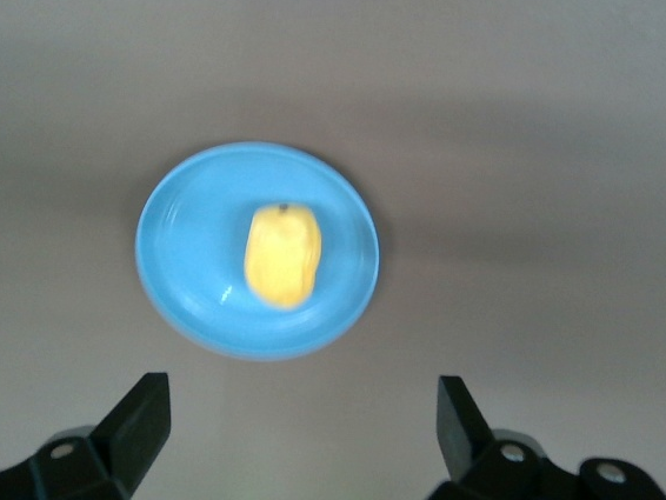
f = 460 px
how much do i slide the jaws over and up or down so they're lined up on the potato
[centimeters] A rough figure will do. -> left: 3 cm, up: 1 cm
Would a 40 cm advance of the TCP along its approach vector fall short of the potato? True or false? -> false
